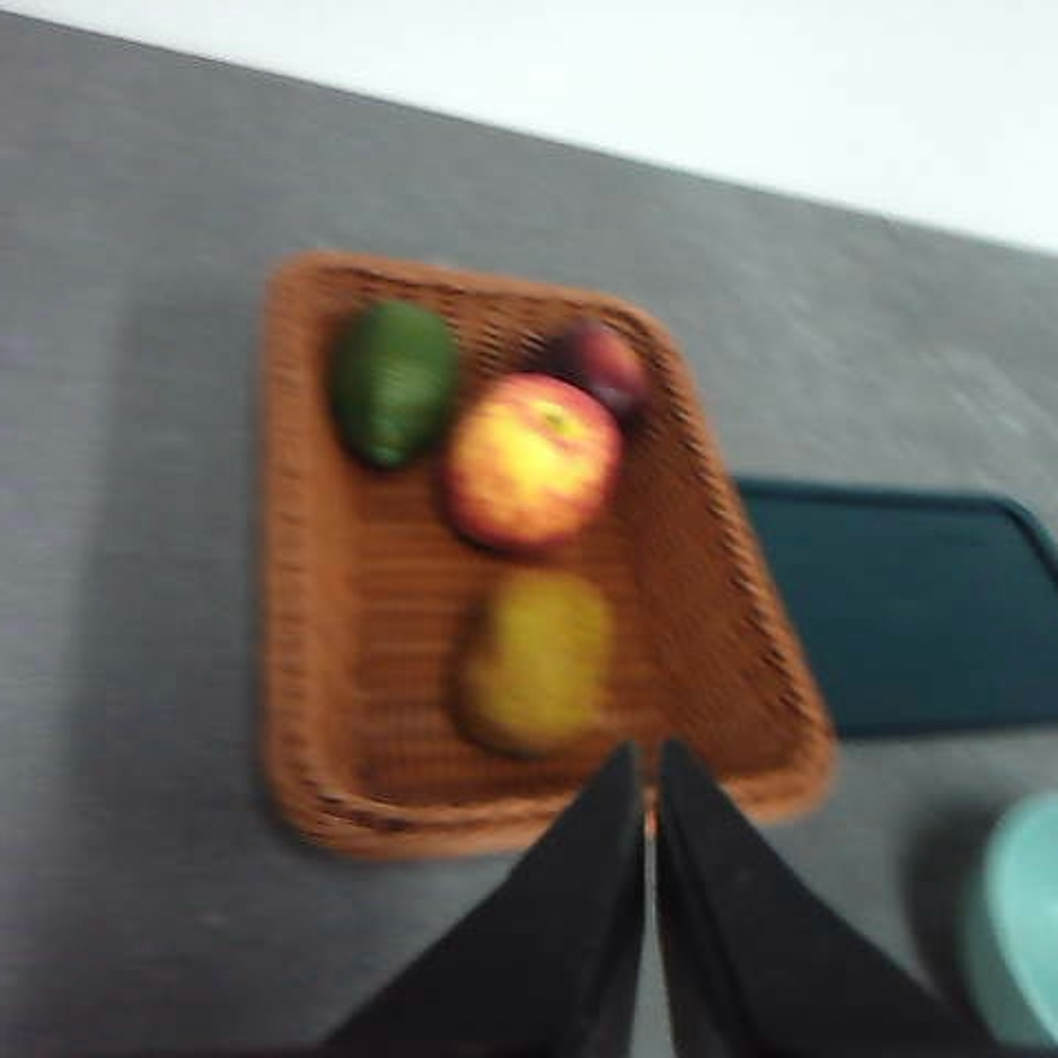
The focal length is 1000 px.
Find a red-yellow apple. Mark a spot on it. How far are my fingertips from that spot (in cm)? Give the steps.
Where the fingertips would meet: pixel (659, 770), depth ≈ 12.3 cm
Red-yellow apple: pixel (530, 457), depth ≈ 39.7 cm
Forward = object depth − fingertip depth = 39.7 − 12.3 = 27.4 cm
Right of the fingertips ≈ -4.9 cm
Down from the fingertips ≈ -5.9 cm
Distance = √(forward² + right² + down²) = √(27.4² + (-4.9)² + (-5.9)²) = 28.5 cm
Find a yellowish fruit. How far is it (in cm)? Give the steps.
Pixel: (534, 657)
Opposite edges: (534, 754), (540, 569)
Span in the image = √((540 − 534)² + (754 − 569)²) = 185 px
Real span ≈ 6.7 cm
Depth = focal length × real span ÷ span in the image = 1000 × 6.7 ÷ 185 = 36.2 cm
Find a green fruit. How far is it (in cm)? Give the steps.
Pixel: (391, 382)
Opposite edges: (393, 298), (393, 468)
Span in the image = 468 − 298 = 170 px
Real span ≈ 7.6 cm
Depth = focal length × real span ÷ span in the image = 1000 × 7.6 ÷ 170 = 44.7 cm
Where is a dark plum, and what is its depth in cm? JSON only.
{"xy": [596, 364], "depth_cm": 45.5}
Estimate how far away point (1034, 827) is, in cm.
40.3
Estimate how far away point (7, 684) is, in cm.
33.8
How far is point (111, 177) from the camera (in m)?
0.539
